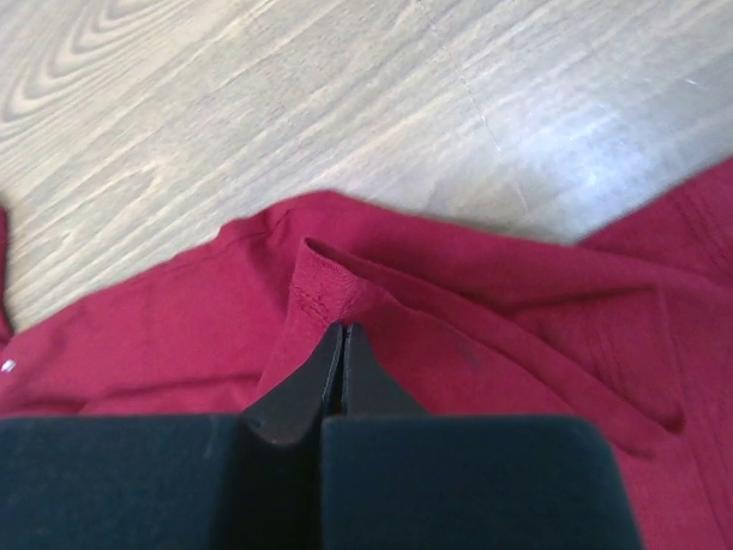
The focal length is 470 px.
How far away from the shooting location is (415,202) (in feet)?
0.620

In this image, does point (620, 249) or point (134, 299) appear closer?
point (620, 249)

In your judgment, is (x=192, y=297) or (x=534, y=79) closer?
(x=534, y=79)

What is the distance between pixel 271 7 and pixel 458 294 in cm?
14.4

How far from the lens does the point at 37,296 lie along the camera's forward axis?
25.7 centimetres

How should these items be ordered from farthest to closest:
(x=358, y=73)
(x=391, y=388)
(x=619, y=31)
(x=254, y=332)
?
(x=254, y=332), (x=358, y=73), (x=619, y=31), (x=391, y=388)

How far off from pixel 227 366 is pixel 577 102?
0.184 m

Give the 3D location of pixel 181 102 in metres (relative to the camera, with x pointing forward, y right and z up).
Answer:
(0.216, -0.086, 0.080)

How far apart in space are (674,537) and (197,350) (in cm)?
20.8

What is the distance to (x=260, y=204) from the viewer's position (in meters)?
0.210

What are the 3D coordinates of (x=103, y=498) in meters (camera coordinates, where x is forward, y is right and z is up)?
(0.030, -0.017, -0.015)

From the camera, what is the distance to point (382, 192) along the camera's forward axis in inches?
7.58

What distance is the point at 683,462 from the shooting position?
165 millimetres

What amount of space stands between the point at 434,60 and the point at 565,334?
0.115m

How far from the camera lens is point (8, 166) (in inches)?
9.96

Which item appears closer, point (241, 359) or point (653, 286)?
point (653, 286)

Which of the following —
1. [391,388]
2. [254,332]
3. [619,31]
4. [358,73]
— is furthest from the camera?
[254,332]

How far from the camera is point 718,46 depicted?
15.3 cm

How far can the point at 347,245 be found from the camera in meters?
0.195

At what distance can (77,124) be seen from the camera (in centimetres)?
23.6

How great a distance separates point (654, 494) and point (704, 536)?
0.021 meters

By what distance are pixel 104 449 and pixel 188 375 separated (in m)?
0.210

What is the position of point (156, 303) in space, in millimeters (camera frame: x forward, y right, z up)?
(228, -102, -14)
